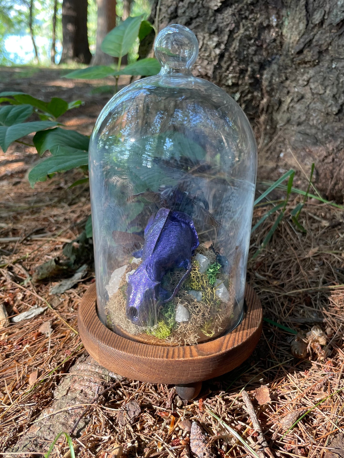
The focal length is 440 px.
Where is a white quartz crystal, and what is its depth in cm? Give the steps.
Pixel: (115, 280)
Edges: (108, 296), (123, 265)
Size in the image = sqrt((123 - 108)^2 + (296 - 265)^2) = 34 px
Real size: about 2.4 cm
Depth = focal length * real size / size in the image = 440 * 2.4 / 34 = 31.1 cm
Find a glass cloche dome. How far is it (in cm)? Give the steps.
Pixel: (172, 204)
Edges: (169, 343), (174, 25)
Size in the image = sqrt((174 - 169)^2 + (343 - 25)^2) = 318 px
Real size: about 21.2 cm
Depth = focal length * real size / size in the image = 440 * 21.2 / 318 = 29.3 cm
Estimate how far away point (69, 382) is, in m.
0.304
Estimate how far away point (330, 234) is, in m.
0.418
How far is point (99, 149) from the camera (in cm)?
30.1
